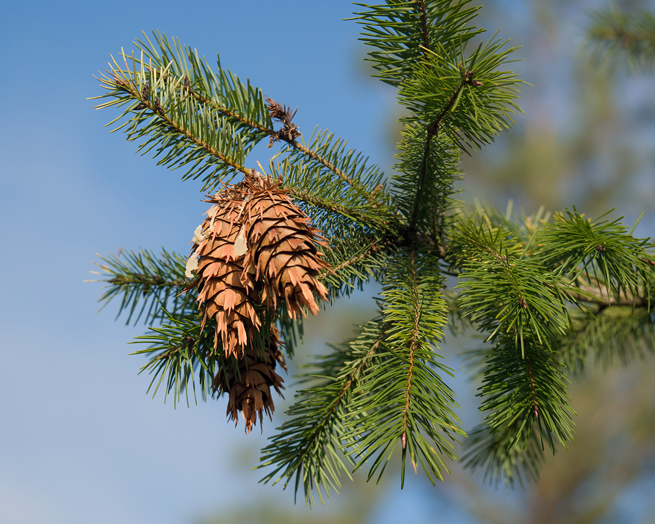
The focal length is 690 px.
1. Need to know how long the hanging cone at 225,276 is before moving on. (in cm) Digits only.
6.4
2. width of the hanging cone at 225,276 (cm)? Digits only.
2.6
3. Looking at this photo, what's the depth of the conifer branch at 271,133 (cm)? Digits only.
32.0
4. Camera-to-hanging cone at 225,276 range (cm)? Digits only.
27.0
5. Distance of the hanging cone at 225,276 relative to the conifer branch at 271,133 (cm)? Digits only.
8.4
